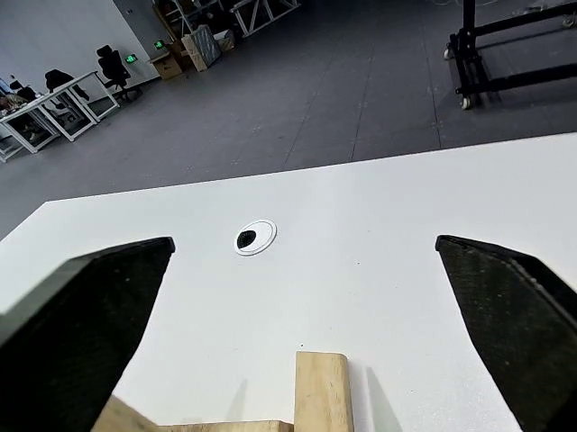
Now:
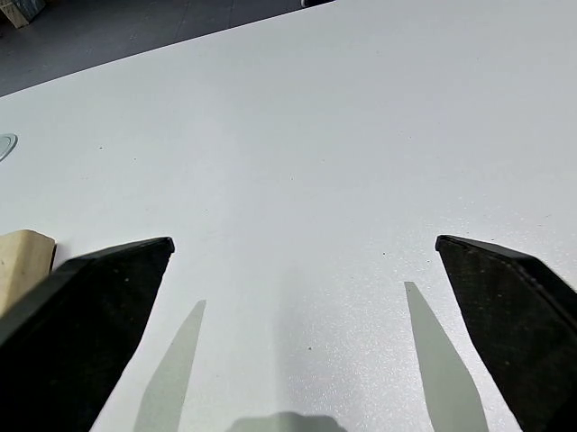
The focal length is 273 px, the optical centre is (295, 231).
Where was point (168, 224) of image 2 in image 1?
[456, 378]
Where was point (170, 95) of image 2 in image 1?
[421, 216]
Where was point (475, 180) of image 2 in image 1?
out of view
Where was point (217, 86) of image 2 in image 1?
[477, 219]
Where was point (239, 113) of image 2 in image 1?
hidden
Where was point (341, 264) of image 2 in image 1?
out of view
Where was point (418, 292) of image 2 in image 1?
out of view
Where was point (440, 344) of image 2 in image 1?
out of view
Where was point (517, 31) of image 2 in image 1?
out of view
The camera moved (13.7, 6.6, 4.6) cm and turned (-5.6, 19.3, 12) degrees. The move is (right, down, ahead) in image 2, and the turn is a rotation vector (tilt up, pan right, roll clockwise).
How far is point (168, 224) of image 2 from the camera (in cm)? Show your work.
Same point in image 1: (456, 378)
Lens distortion: small
Without the rotation = (456, 378) rotated by (5.6, -19.3, -12) degrees = (365, 307)
Shift in x = 365 - 168 = 197 px
Pixels from centre = 365 - 295 = 70 px
Depth = (focal length · move right - pixels from centre · move ahead) / shift = (273 · 13.7 - 70 · 4.6) / 197 = (3740.1 - 322) / 197 = 3418.1 / 197 = 17.4 cm
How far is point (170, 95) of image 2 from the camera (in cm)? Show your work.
Same point in image 1: (421, 216)
Lens distortion: small
Without the rotation = (421, 216) rotated by (5.6, -19.3, -12) degrees = (315, 177)
Shift in x = 315 - 170 = 145 px
Pixels from centre = 315 - 295 = 20 px
Depth = (focal length · move right - pixels from centre · move ahead) / shift = (273 · 13.7 - 20 · 4.6) / 145 = (3740.1 - 92) / 145 = 3648.1 / 145 = 25.2 cm
